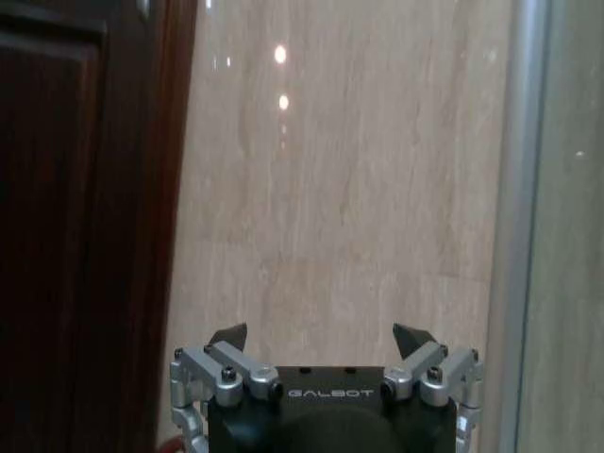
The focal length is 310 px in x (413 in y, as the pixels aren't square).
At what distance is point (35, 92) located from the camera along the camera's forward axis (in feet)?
1.788

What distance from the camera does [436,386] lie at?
127 mm

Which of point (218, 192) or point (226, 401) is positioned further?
point (218, 192)

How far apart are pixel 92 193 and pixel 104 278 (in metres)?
0.118

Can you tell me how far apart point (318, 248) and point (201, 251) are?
17.8cm

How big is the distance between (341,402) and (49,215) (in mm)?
643

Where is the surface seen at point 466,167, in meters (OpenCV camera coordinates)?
(0.262, -0.076, 0.499)

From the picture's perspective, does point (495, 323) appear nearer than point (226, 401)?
No

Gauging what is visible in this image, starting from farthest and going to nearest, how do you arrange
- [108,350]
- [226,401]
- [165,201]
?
[108,350]
[165,201]
[226,401]

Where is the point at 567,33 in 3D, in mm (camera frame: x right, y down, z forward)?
(435, -244, 510)

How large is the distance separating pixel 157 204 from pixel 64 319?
0.288 meters

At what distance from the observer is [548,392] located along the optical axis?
19.78 inches

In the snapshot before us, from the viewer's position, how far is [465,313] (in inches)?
19.34

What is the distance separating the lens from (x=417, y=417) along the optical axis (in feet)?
0.397

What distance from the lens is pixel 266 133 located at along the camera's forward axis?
0.474 meters

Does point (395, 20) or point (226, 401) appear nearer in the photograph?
point (226, 401)

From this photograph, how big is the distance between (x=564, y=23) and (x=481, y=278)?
0.346 metres

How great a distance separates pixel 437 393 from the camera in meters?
0.126

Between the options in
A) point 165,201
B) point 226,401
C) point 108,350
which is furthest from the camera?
point 108,350

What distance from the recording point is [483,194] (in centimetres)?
50.1

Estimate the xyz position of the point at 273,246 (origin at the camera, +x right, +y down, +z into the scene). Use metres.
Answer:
(-0.051, 0.020, 0.469)

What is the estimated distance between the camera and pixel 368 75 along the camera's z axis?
19.25 inches

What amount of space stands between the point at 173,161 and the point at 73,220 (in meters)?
0.261
